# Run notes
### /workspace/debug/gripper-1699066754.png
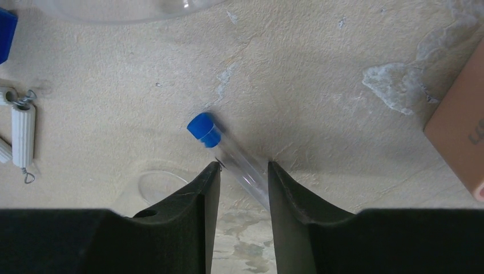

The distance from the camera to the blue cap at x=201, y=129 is 13.3 cm.
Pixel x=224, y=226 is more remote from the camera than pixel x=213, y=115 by 5.7 cm.
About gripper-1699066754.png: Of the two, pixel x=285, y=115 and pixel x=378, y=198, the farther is pixel x=378, y=198.
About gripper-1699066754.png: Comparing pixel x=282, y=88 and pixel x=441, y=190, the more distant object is pixel x=441, y=190.
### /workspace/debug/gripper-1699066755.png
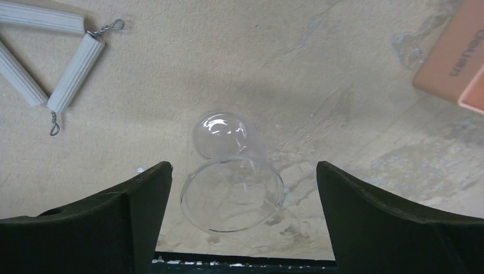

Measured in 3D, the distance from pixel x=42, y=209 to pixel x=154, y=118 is 12.5 cm.
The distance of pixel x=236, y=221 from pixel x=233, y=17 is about 18.2 cm.
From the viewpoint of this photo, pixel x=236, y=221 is 24.6 cm away.
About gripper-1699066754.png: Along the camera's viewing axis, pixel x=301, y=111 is 12.8 cm out.
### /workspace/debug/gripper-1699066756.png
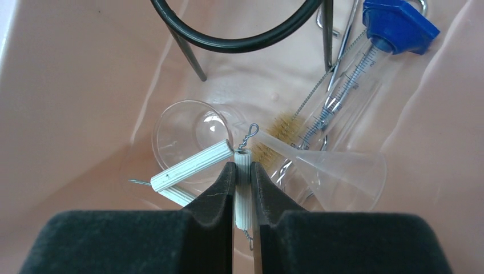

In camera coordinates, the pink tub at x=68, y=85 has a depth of 12.6 cm.
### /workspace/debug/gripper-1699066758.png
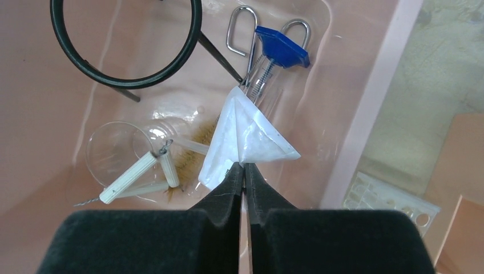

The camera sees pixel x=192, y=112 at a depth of 26.1 cm.
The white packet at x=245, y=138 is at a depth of 14.4 cm.
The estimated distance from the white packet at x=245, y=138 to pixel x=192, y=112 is 13.3 cm.
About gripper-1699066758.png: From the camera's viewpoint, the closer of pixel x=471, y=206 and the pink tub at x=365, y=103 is the pink tub at x=365, y=103.
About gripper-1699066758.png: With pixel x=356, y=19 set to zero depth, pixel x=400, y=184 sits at 11.4 cm.
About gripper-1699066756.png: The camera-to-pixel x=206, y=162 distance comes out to 14.7 cm.
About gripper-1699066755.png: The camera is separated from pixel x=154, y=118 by 17.9 cm.
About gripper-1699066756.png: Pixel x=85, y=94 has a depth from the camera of 13.9 cm.
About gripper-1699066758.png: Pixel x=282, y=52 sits 20.7 cm from the camera.
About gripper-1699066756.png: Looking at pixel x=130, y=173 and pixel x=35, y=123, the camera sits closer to pixel x=35, y=123.
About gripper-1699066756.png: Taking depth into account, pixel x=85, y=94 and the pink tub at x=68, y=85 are 1.3 cm apart.
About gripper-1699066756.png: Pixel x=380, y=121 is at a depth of 21.1 cm.
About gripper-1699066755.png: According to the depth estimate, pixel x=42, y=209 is 20.0 cm from the camera.
